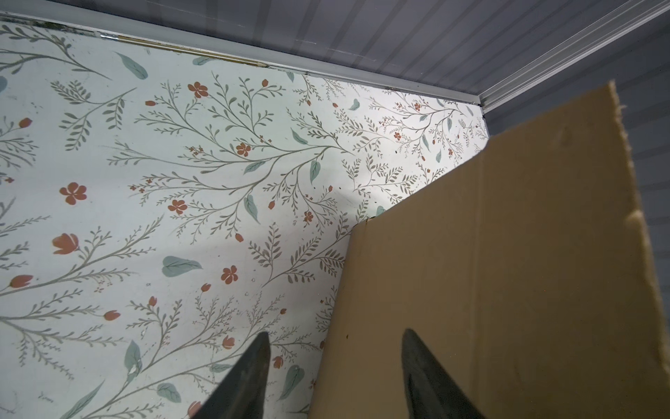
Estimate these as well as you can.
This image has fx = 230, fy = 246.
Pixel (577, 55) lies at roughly 19.0in from the camera.
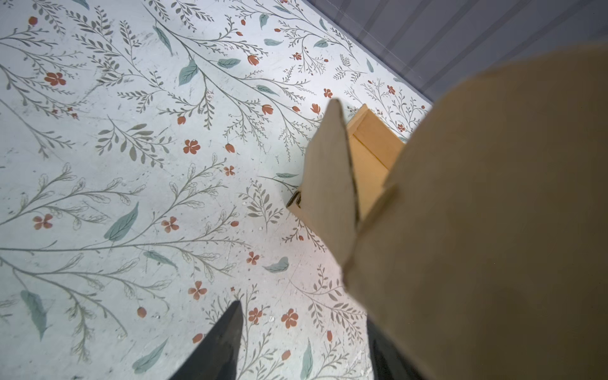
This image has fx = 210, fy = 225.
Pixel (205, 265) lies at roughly 8.0in from the camera.
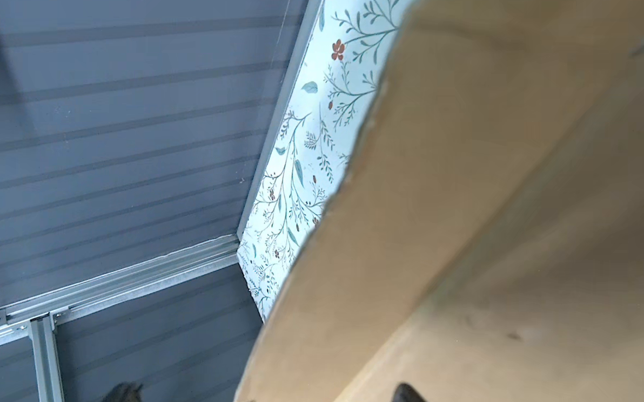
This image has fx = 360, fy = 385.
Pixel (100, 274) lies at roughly 23.9in from the camera.
